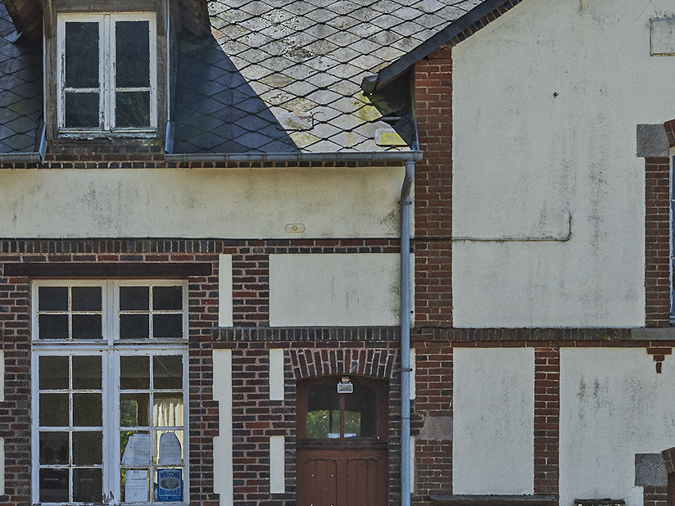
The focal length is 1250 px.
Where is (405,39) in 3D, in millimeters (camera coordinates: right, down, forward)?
(653, -2025, 11908)

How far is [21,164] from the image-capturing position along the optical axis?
11.0 meters

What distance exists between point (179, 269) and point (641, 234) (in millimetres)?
4038

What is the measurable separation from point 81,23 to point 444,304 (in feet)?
13.2

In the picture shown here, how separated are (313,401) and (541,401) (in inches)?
78.8

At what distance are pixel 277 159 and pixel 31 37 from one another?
117 inches

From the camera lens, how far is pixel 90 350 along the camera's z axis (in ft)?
36.4

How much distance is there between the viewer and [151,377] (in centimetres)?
1108

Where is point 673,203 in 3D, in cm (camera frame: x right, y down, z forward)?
(298, -44, 1091)

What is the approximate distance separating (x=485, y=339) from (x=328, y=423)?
62.2 inches

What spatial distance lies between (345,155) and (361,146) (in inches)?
8.6

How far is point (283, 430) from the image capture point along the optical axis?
35.3ft

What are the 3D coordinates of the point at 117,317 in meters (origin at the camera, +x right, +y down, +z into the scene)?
(-1.93, 0.57, 11.12)

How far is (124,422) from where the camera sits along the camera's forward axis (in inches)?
435

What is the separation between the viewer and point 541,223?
10.8m

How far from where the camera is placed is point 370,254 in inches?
426

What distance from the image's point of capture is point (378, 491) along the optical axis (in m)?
10.9

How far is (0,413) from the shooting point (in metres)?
11.0
